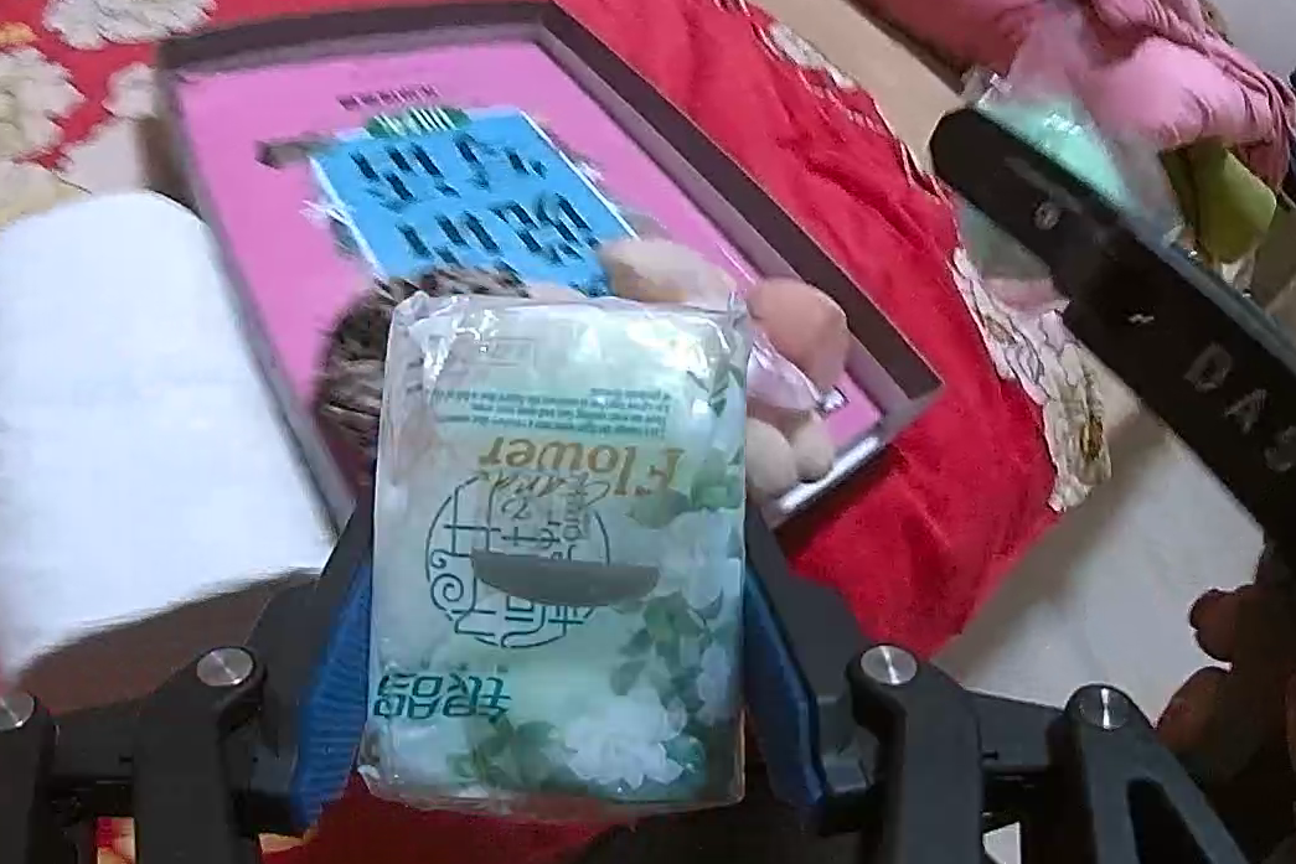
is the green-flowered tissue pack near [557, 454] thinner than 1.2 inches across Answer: no
